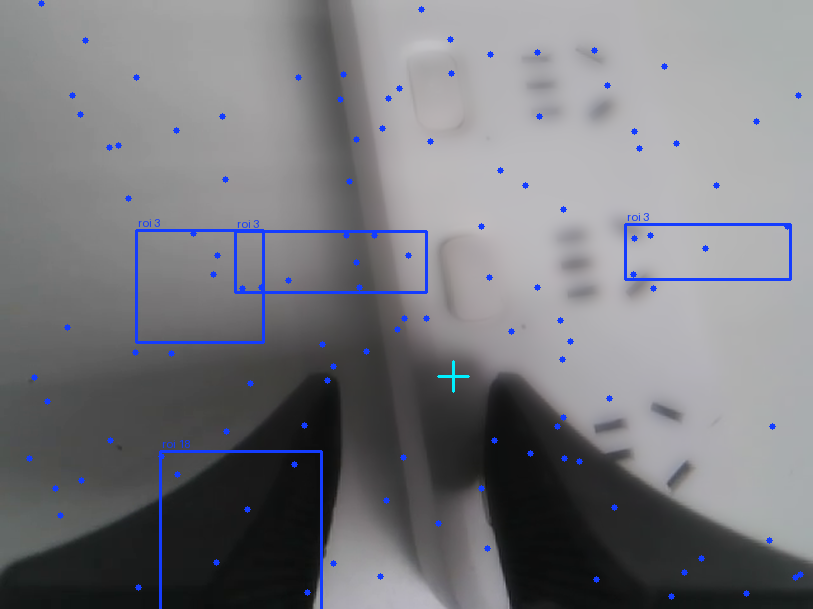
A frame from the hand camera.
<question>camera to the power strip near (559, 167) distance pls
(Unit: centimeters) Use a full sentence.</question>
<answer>From the lens, the power strip near (559, 167) is about 13.6 cm away.</answer>
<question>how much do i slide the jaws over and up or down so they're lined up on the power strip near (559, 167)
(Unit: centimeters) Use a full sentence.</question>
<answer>For the TCP to aim directly at the power strip near (559, 167), the required in-plane correction is 3.2 cm to the right and 4.9 cm up.</answer>
